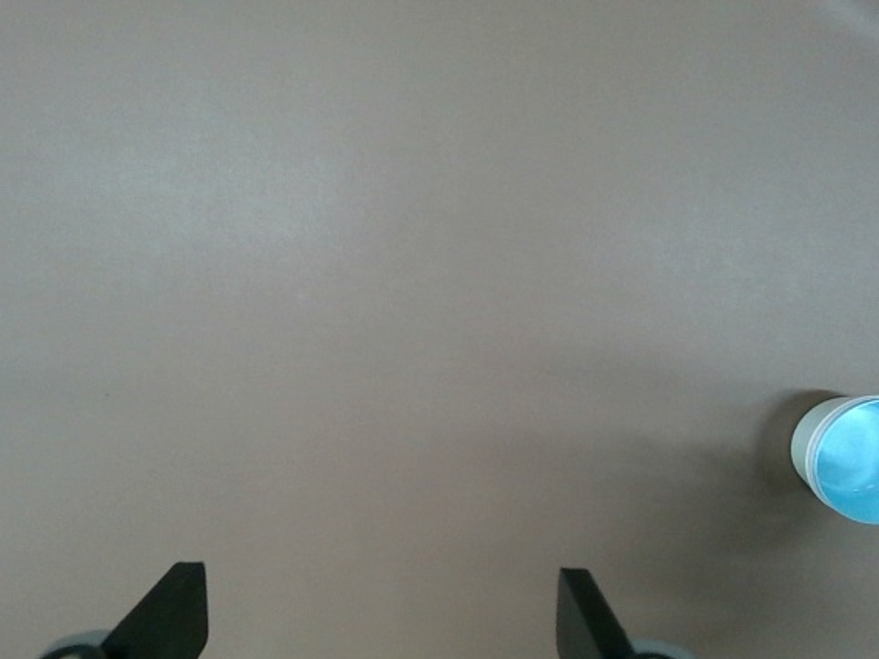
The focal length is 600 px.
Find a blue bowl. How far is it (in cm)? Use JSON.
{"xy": [859, 459], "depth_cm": 58.7}
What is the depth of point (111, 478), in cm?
62.3
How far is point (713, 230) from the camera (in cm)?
57.3
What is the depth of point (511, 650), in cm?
64.7
